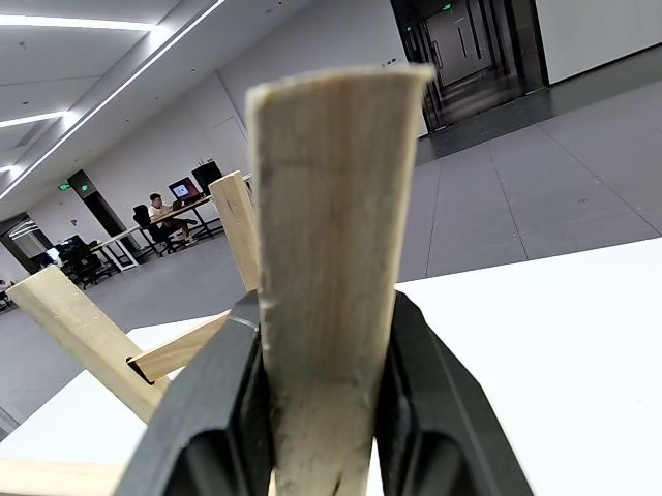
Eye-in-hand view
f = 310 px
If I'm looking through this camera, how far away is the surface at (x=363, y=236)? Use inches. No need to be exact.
2 inches.

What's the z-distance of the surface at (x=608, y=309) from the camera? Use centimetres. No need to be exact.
27 centimetres.

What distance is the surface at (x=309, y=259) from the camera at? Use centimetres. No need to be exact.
6 centimetres.

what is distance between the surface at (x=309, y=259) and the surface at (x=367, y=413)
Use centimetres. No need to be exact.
4 centimetres.

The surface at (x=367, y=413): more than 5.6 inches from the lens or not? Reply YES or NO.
NO.

